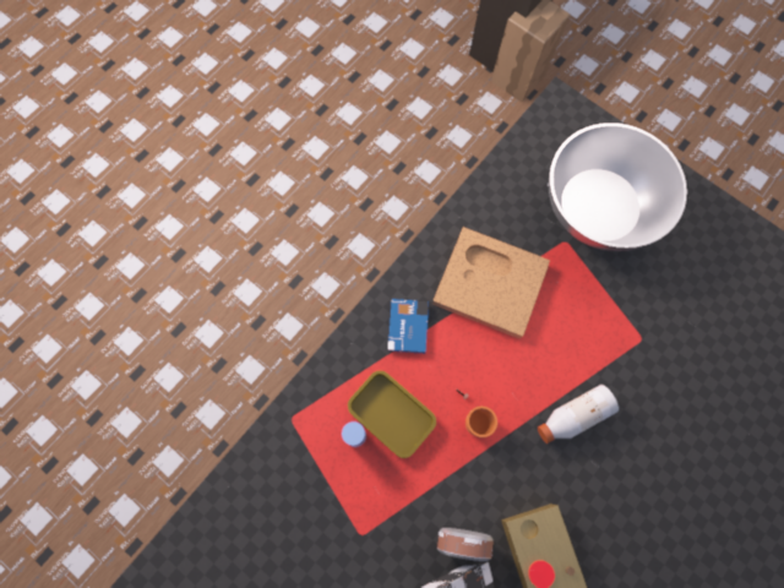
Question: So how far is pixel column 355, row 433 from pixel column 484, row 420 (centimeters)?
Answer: about 23.3 cm

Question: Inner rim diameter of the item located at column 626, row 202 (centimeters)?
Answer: about 23.4 cm

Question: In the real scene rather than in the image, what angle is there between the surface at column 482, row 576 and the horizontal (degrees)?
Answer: about 51 deg

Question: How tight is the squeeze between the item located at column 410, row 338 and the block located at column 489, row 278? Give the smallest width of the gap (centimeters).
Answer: about 0.8 cm

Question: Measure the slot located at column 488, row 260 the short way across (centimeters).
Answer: about 4.3 cm

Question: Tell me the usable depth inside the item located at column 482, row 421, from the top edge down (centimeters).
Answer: about 4.4 cm

